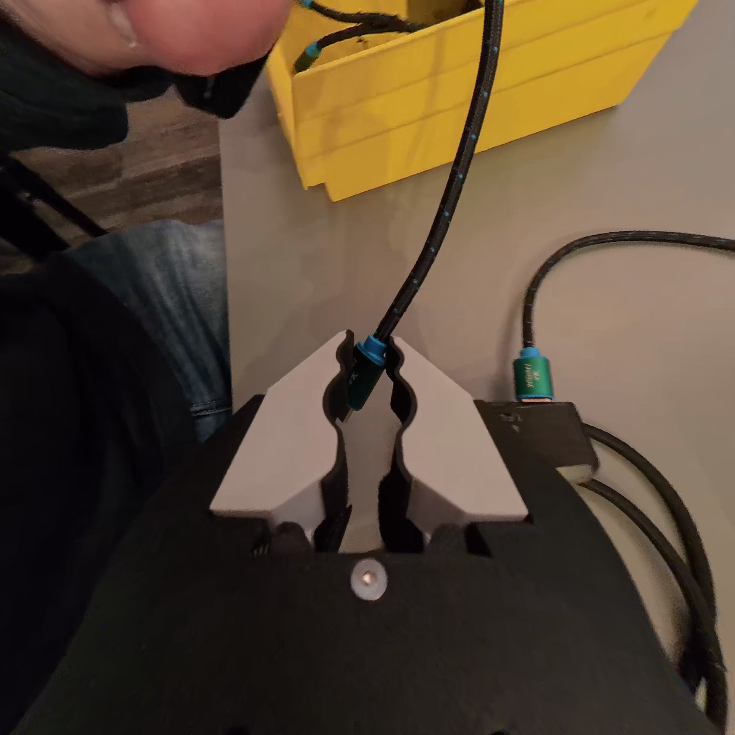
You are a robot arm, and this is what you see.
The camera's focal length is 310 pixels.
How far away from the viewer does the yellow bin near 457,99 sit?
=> 218 mm
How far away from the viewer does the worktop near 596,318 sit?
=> 218 mm
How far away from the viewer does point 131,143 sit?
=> 1415 mm
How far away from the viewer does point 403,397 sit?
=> 101 mm
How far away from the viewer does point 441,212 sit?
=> 125 mm
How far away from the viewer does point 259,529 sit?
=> 61 mm
